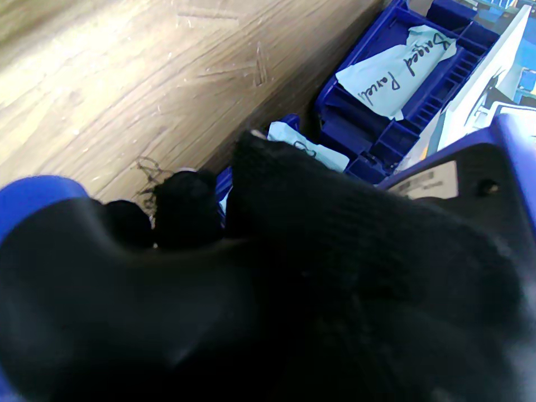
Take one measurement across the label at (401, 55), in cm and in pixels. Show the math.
Physical size ≈ 13.0 cm
Opposite edges: (363, 104), (426, 25)
Size in the image = √((426 - 363)² + (104 - 25)²) = 101 px
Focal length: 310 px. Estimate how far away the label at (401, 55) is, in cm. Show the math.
Distance = focal length · physical size / size in the image = 310 · 13.0 / 101 = 39.9 cm
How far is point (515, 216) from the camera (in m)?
0.112
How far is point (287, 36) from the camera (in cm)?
27.7
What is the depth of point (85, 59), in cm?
15.4
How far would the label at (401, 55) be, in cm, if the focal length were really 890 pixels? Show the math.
Distance = focal length · physical size / size in the image = 890 · 13.0 / 101 = 114.6 cm
